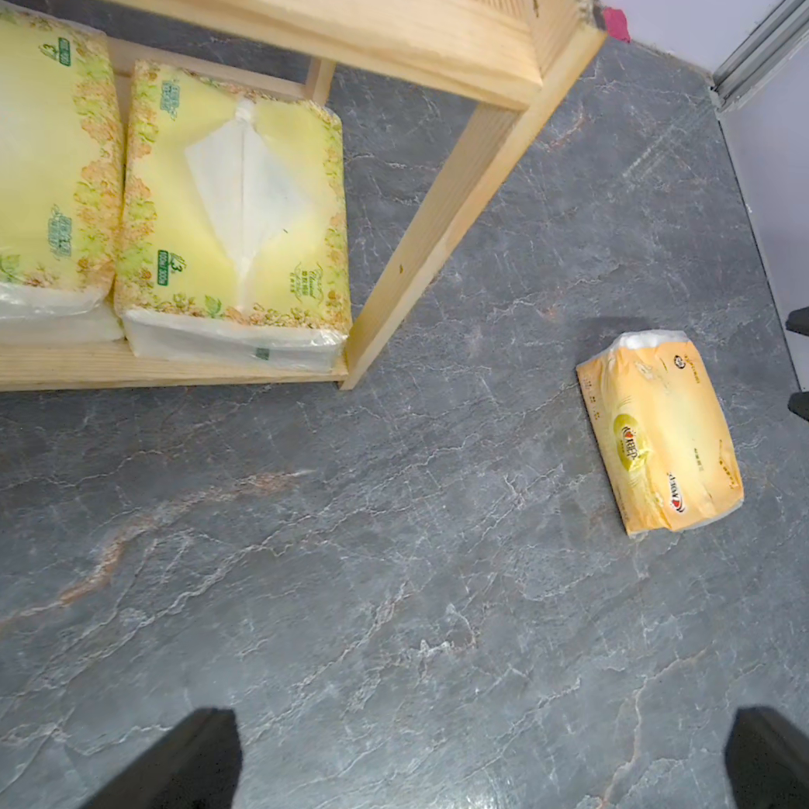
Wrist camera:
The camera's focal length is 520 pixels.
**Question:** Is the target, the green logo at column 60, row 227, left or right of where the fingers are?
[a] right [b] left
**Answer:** [b] left

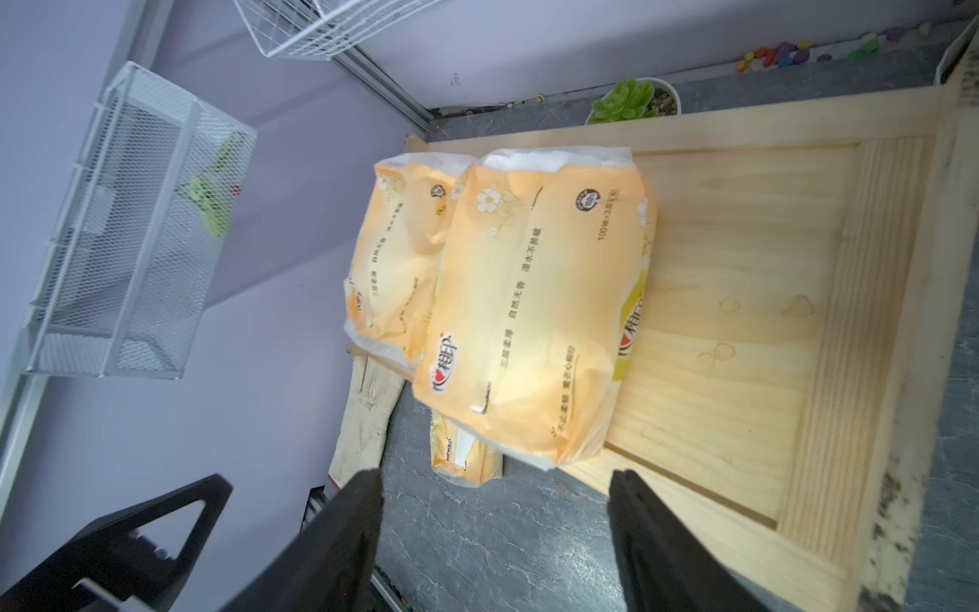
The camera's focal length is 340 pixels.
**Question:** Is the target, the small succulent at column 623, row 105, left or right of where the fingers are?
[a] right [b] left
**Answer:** [a] right

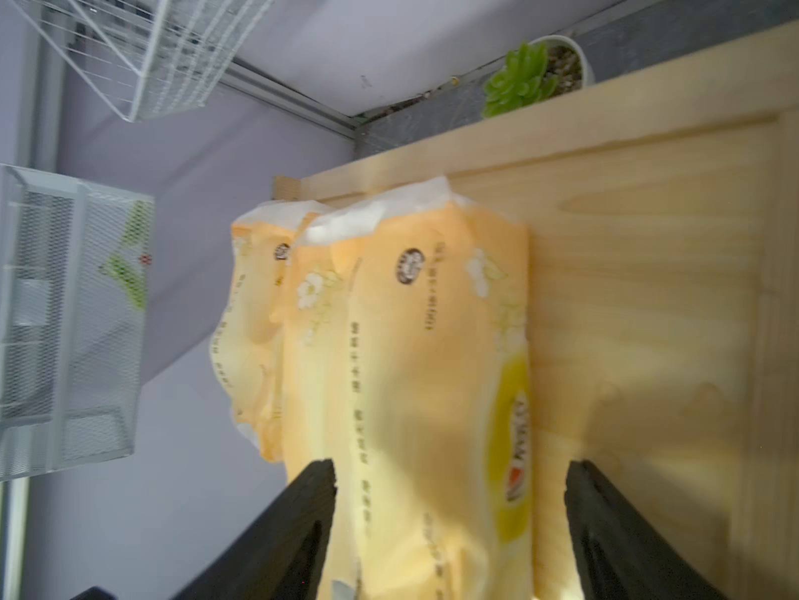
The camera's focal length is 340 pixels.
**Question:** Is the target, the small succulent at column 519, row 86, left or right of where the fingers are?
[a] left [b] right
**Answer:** [b] right

